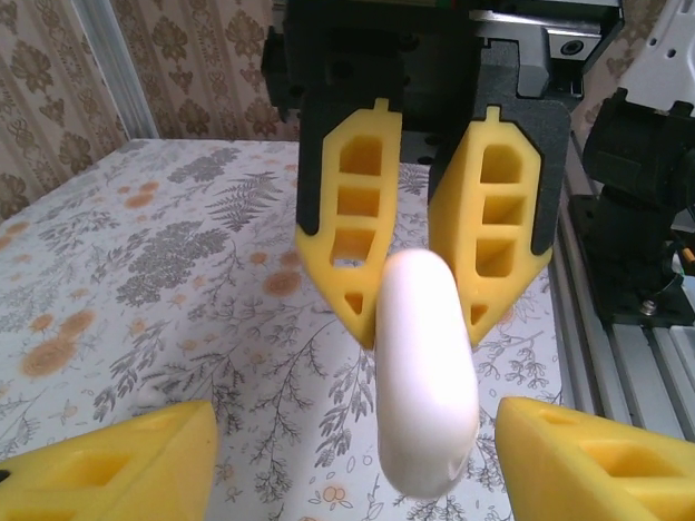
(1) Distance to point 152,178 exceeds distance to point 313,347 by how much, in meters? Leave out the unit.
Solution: 0.30
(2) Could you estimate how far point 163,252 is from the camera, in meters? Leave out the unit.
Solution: 0.51
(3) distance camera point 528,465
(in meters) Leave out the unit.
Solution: 0.08
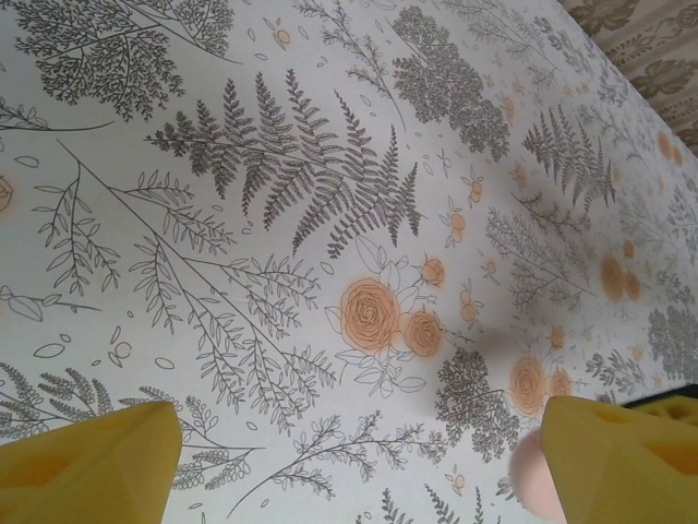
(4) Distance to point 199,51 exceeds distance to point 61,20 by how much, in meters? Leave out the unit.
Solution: 0.03
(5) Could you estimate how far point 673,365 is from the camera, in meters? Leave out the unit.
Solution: 0.45
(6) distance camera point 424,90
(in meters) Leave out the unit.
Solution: 0.29
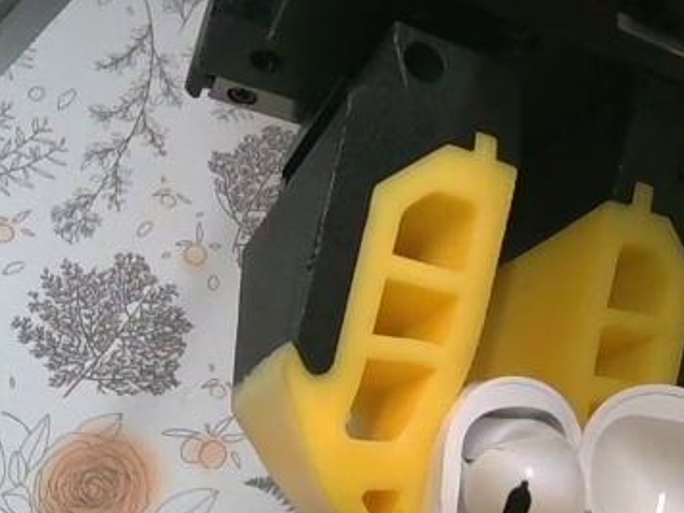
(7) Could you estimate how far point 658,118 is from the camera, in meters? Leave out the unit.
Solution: 0.11
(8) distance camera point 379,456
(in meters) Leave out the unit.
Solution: 0.10
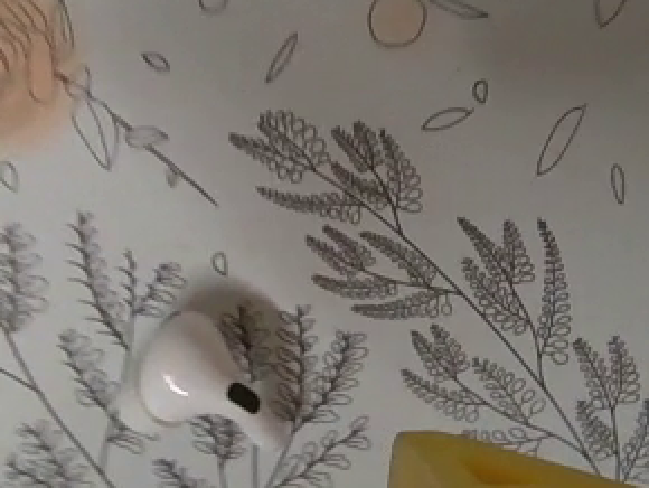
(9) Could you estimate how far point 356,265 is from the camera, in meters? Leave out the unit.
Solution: 0.15
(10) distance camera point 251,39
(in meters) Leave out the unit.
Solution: 0.13
